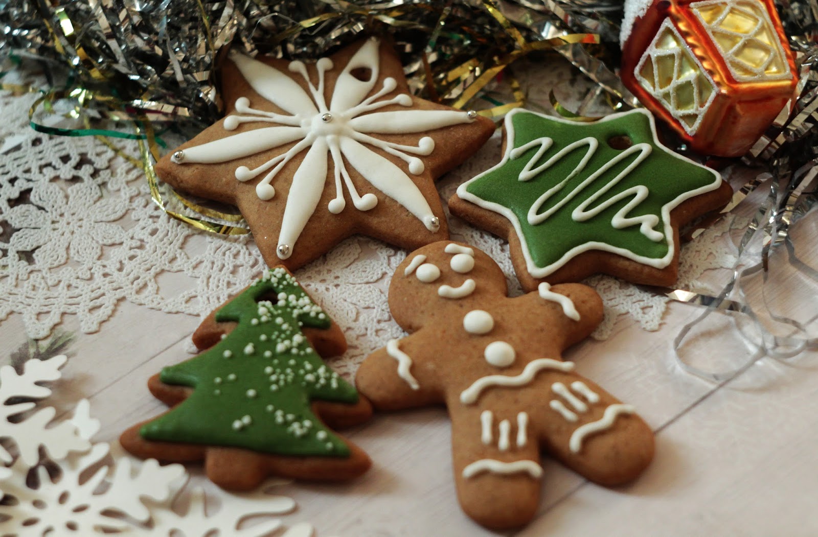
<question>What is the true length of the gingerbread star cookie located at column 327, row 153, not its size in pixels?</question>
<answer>I'd say 10.6 centimeters.</answer>
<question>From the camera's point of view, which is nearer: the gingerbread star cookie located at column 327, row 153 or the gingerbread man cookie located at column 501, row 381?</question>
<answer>That would be the gingerbread man cookie.</answer>
